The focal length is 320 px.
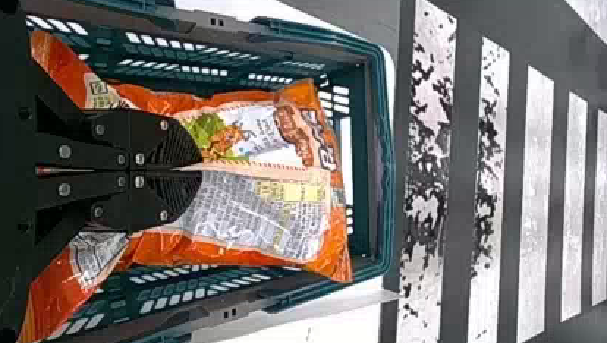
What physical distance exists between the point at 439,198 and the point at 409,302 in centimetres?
61.9

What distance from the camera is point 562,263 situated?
3046 mm

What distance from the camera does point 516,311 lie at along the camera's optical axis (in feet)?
8.21

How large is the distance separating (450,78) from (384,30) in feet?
2.16

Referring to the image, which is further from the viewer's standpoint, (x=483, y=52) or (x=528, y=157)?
(x=528, y=157)

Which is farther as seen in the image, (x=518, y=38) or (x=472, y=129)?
(x=518, y=38)

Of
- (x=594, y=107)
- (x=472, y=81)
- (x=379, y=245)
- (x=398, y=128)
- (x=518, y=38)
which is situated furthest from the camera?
(x=594, y=107)

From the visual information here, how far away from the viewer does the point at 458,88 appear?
199.2 centimetres

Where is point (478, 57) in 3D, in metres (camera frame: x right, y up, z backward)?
(1.182, 0.768, -2.131)

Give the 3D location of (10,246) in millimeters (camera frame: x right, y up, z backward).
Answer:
(-103, -27, -111)

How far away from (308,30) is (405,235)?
163.0 cm

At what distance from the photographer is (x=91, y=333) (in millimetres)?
183

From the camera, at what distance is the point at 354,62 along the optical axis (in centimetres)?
29.5

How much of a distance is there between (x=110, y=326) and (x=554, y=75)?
12.333ft

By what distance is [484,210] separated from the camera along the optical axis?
7.203 ft

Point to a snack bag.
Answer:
(266,135)

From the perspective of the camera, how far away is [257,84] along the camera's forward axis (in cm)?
35.1

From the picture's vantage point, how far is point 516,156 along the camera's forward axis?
8.087 feet
